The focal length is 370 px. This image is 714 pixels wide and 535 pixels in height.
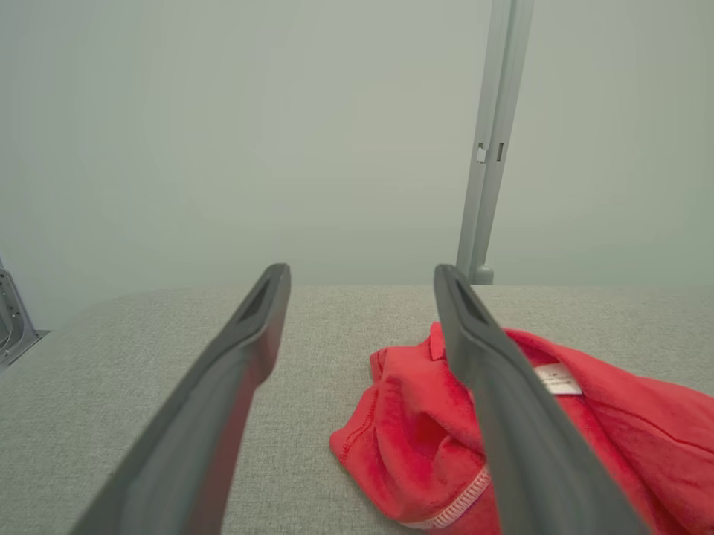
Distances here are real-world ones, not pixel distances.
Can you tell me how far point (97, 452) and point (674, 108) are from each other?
948mm

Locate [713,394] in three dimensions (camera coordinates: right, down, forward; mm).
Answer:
(290, 104, 290)

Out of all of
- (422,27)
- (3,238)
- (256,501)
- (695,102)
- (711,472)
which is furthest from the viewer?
(3,238)

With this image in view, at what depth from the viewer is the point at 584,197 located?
71.4 centimetres

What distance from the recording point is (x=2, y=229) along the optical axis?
0.695m

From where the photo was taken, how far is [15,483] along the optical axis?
0.221 m

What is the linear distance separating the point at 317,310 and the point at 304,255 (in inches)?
13.97

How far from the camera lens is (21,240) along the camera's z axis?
0.706m

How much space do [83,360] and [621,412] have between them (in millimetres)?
408

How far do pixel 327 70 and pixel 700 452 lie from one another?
0.630m

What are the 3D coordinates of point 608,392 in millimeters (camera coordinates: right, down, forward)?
(127, 63, 184)

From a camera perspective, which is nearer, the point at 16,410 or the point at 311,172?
the point at 16,410

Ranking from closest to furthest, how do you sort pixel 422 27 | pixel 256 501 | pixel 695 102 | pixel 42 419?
pixel 256 501
pixel 42 419
pixel 422 27
pixel 695 102

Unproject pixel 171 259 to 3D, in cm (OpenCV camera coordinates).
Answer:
(-38.0, -1.6, 73.5)

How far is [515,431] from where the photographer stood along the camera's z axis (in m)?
0.065

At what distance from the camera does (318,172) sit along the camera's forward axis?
666 millimetres

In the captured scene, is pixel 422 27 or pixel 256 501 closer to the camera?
pixel 256 501

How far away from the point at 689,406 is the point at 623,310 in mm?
273

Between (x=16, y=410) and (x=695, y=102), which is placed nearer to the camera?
(x=16, y=410)

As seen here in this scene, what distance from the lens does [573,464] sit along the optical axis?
0.058 m

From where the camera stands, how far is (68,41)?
21.81 inches

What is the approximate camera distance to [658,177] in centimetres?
69.6

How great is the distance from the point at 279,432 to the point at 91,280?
71.4cm
